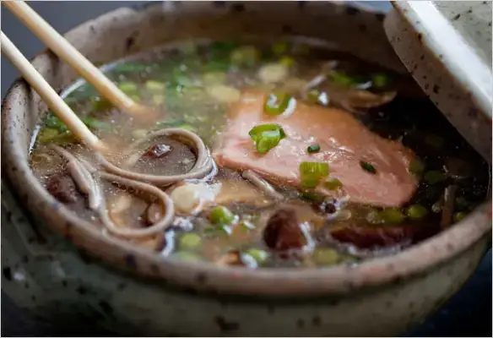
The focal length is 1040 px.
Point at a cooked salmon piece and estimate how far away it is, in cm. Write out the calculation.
Position in the image: (333, 150)
Edges: (226, 127), (417, 181)
Span in pixels = sqrt((417 - 226)**2 + (181 - 127)**2) = 198 px
Physical span ~ 5.8 cm
Depth = focal length * physical span / span in pixels = 1040 * 5.8 / 198 = 30.5 cm
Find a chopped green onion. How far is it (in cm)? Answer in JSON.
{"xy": [267, 136], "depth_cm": 30.4}
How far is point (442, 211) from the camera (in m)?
0.285
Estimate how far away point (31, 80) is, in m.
0.291
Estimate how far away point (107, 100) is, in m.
0.320
